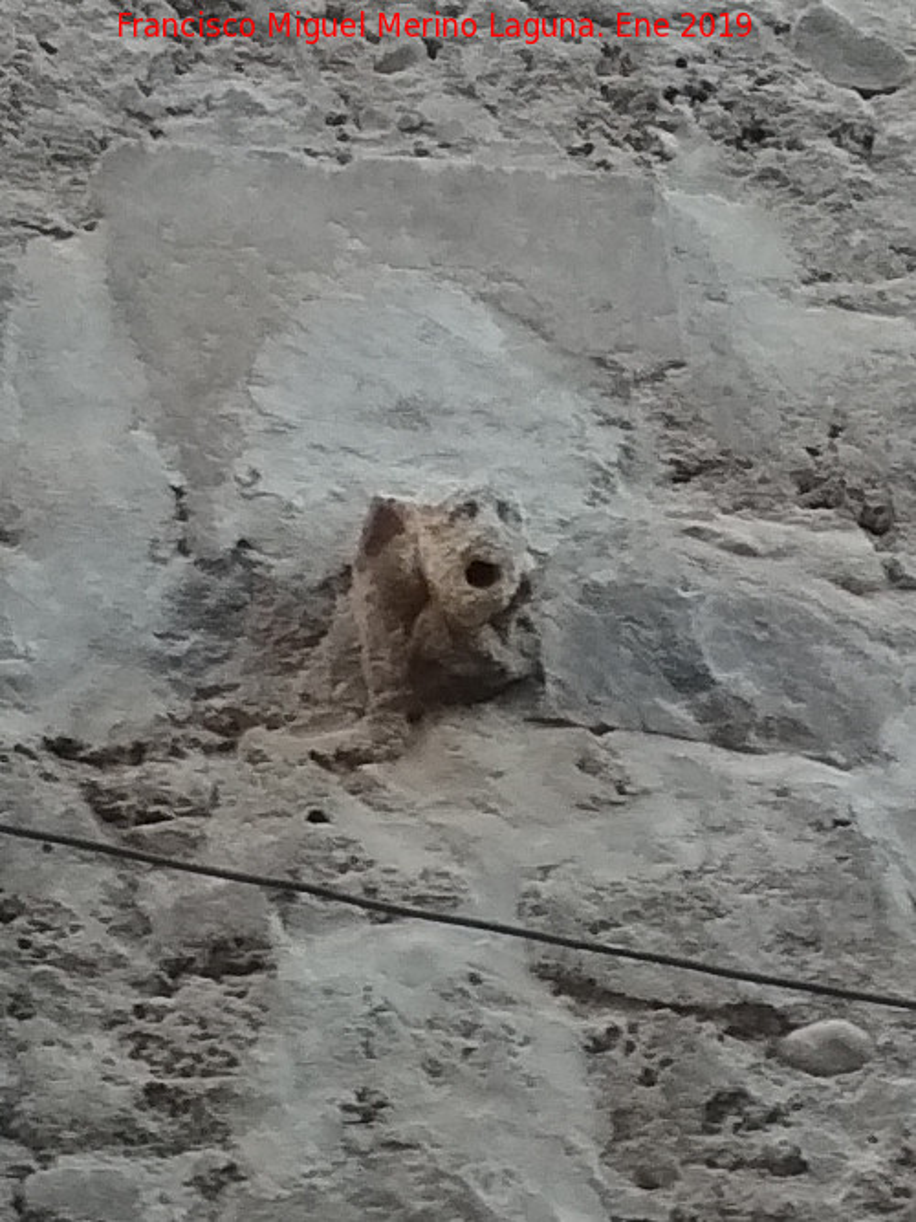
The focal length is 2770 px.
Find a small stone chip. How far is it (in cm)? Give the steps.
Location: (827, 1048)
Edges: (777, 1050), (872, 1047)
Span in the image = √((872 - 777)² + (1050 - 1047)²) = 95 px
Actual span ≈ 8.6 cm
Depth = focal length · actual span / span in the image = 2770 · 8.6 / 95 = 250.8 cm
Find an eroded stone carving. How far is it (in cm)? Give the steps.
Location: (425, 620)
Edges: (327, 763), (510, 499)
Span in the image = √((510 - 327)² + (763 - 499)²) = 321 px
Actual span ≈ 30.5 cm
Depth = focal length · actual span / span in the image = 2770 · 30.5 / 321 = 263.2 cm
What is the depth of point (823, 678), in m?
2.70
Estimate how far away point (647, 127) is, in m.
3.02
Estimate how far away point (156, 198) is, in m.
2.88
